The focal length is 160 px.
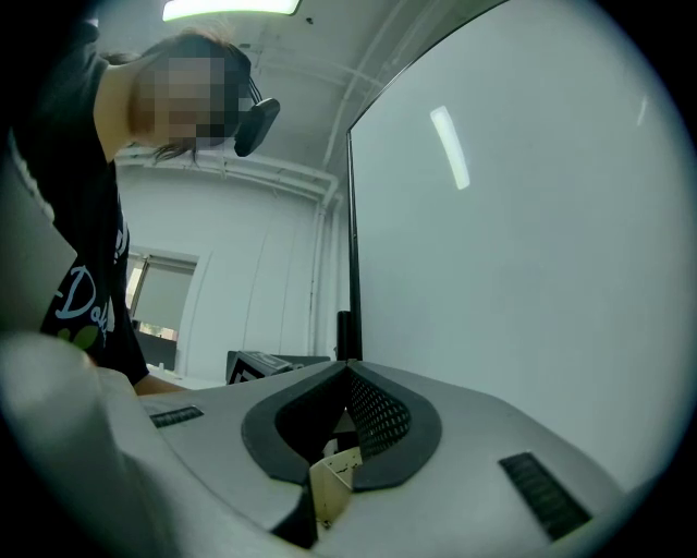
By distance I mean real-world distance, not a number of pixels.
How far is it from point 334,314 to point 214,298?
3.379ft

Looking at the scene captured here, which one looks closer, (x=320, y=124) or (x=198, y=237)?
(x=198, y=237)

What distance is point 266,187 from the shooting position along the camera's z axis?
167.3 cm

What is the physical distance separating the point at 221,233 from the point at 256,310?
0.81m

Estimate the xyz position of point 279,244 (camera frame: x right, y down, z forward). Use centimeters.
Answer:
(-67.8, -31.0, 150.2)

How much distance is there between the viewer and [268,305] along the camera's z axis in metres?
1.27

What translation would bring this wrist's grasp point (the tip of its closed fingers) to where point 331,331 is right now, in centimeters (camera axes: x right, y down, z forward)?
(-15.0, 42.2, 127.2)

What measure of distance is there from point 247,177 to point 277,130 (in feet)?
2.61

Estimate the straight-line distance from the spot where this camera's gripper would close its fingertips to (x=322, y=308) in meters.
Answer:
1.38

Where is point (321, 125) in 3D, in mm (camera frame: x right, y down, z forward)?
(-343, -1854, 1591)

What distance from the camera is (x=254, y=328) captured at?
1161mm

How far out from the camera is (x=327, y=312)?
144.9cm

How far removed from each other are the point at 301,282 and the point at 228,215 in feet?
3.38

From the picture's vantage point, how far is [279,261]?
4.742 feet

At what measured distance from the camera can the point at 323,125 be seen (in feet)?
5.21

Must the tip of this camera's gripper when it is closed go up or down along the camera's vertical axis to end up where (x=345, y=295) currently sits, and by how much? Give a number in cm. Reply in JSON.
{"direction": "down", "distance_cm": 13.0}

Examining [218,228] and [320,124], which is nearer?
[218,228]

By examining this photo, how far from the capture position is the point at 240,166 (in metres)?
1.38

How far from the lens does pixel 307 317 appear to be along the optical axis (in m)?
1.36

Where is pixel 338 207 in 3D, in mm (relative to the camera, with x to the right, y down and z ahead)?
(-141, -838, 1903)

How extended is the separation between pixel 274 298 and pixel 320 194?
126.7cm

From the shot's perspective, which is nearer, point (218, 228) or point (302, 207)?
point (218, 228)

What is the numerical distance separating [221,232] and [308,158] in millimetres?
1458

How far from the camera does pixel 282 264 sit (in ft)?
4.75
